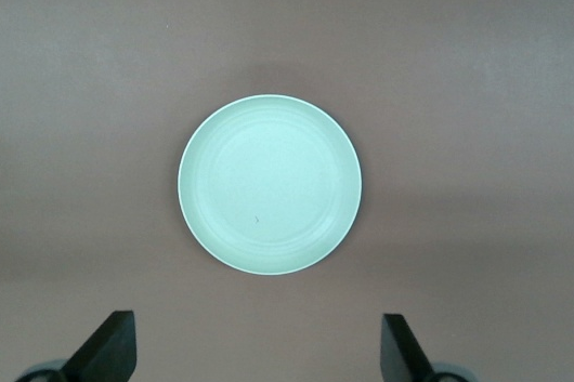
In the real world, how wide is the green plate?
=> 225 millimetres
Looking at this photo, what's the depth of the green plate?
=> 530 millimetres
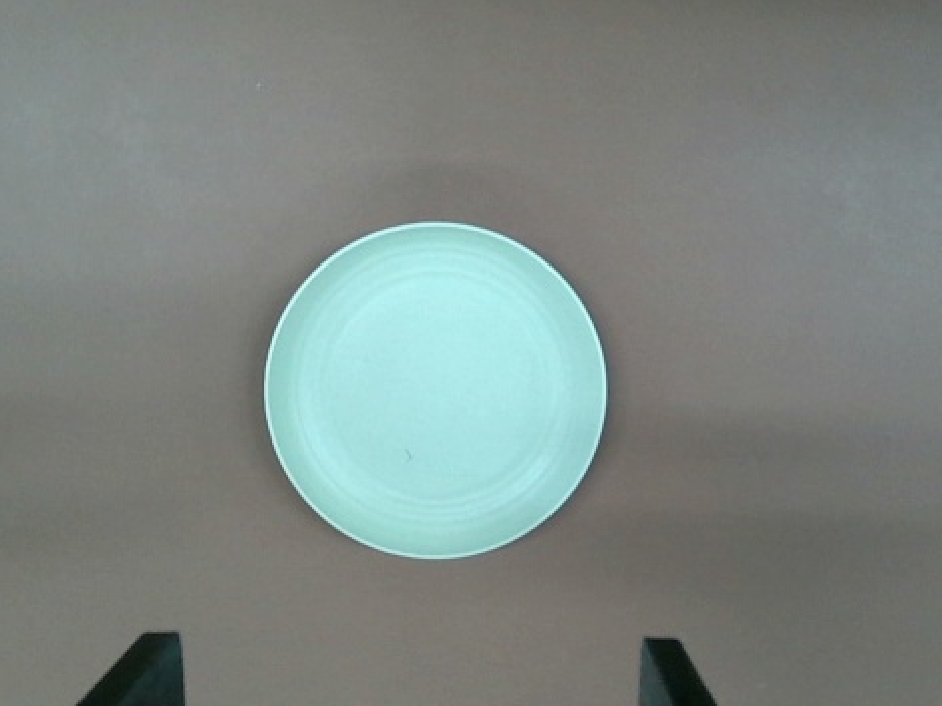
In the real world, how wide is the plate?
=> 224 millimetres
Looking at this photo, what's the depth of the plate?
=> 528 millimetres
